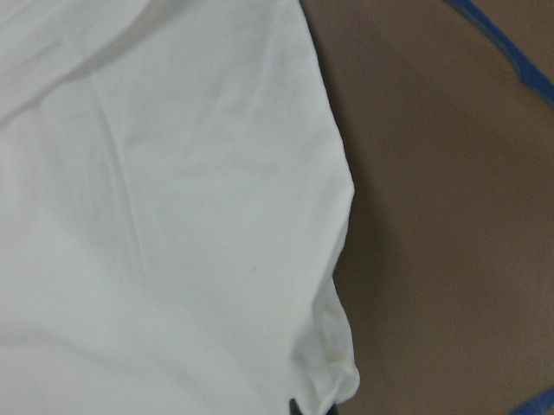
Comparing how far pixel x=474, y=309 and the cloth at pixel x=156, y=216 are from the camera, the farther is the cloth at pixel x=156, y=216.
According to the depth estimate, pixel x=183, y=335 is 0.252 m from the camera.
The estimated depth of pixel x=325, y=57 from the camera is 0.213 m.
